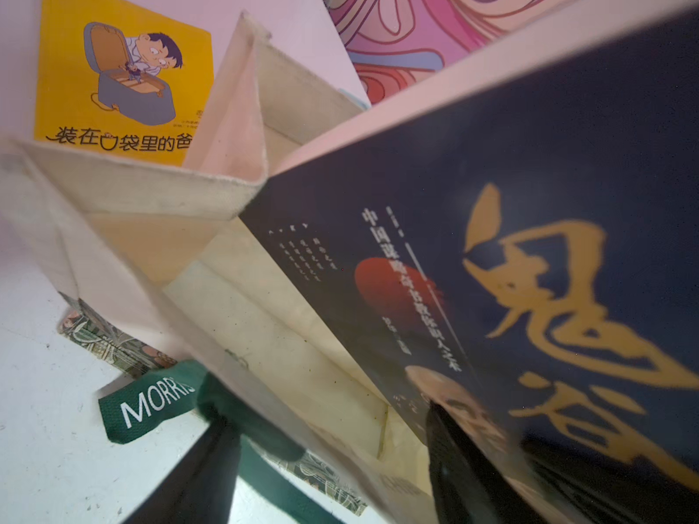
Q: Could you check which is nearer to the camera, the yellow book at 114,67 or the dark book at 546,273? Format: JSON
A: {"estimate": "dark book"}
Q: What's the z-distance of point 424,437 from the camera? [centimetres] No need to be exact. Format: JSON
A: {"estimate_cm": 17}
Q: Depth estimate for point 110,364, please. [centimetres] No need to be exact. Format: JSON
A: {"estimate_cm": 22}
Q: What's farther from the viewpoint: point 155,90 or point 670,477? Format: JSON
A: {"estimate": "point 155,90"}
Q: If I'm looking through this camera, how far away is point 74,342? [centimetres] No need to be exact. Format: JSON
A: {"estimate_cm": 21}
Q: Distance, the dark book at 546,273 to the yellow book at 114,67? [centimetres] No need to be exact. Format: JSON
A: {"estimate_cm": 38}
